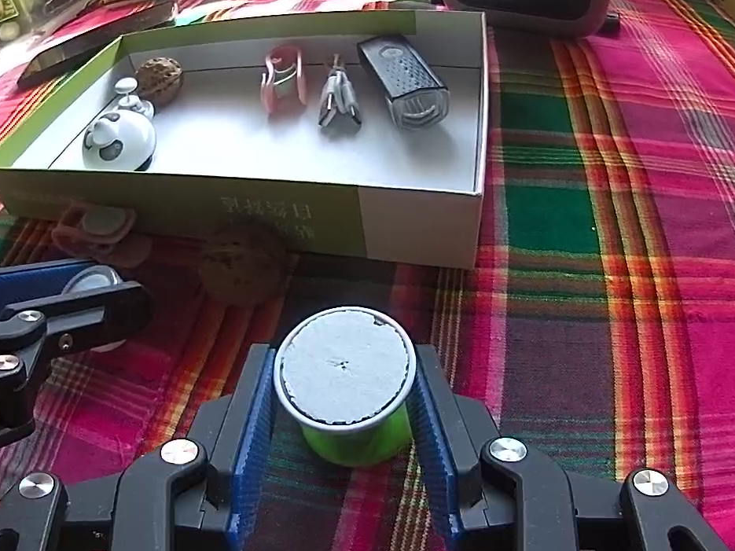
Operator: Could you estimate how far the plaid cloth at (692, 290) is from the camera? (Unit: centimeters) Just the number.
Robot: 14.1
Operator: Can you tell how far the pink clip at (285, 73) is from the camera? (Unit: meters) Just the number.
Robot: 0.249
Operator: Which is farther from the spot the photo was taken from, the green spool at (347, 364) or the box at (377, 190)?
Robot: box
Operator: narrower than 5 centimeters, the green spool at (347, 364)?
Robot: yes
